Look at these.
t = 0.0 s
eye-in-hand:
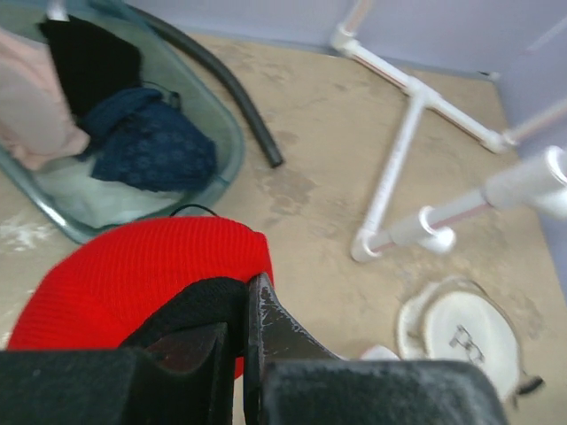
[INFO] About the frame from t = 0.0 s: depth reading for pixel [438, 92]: 0.791 meters.
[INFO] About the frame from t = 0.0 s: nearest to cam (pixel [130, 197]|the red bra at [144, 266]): The red bra at [144, 266].
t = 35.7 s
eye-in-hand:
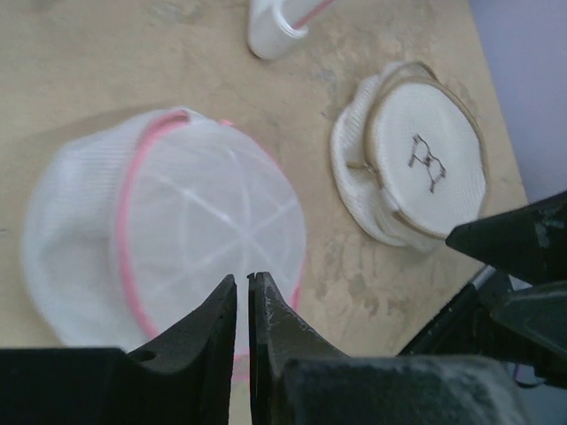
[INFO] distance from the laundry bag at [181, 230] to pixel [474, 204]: 0.319 meters.
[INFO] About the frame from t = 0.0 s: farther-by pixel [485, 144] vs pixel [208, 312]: 0.670 meters.
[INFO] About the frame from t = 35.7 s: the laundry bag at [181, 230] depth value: 0.211 meters.
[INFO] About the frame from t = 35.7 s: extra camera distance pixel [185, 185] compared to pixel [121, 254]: 0.034 meters.
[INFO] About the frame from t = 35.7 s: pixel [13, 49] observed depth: 0.216 meters.
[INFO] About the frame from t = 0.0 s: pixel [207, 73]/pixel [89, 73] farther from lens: Pixel [207, 73].
